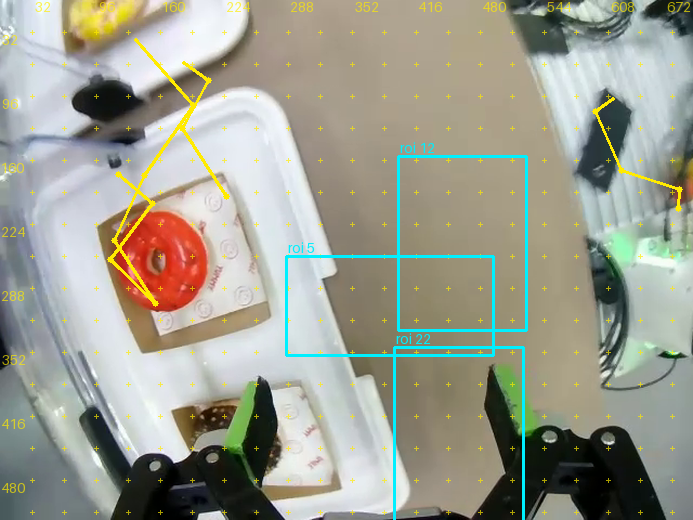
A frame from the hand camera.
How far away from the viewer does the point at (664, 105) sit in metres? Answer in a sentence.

The distance from the camera to the point at (664, 105) is 0.454m.

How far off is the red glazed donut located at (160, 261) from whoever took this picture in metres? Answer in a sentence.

In camera coordinates, the red glazed donut located at (160, 261) has a depth of 0.328m.

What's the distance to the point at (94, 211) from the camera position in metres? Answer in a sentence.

The distance from the camera to the point at (94, 211) is 0.345m.

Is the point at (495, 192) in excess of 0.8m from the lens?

No.

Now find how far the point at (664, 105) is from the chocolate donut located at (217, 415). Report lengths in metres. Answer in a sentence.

The direct distance between the chocolate donut located at (217, 415) and the point at (664, 105) works out to 0.775m.

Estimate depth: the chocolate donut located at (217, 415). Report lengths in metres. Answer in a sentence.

The distance from the camera to the chocolate donut located at (217, 415) comes out to 0.345m.

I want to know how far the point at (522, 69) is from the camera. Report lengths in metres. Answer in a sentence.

The point at (522, 69) appears at a camera distance of 0.324m.

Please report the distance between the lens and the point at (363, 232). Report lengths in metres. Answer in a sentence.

From the viewpoint of this photo, the point at (363, 232) is 0.349m away.

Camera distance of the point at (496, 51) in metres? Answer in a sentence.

From the viewpoint of this photo, the point at (496, 51) is 0.322m away.

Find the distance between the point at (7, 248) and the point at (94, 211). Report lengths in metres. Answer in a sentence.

The estimated distance from the point at (94, 211) to the point at (7, 248) is 0.120m.

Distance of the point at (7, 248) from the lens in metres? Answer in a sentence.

The point at (7, 248) is at a depth of 0.312m.

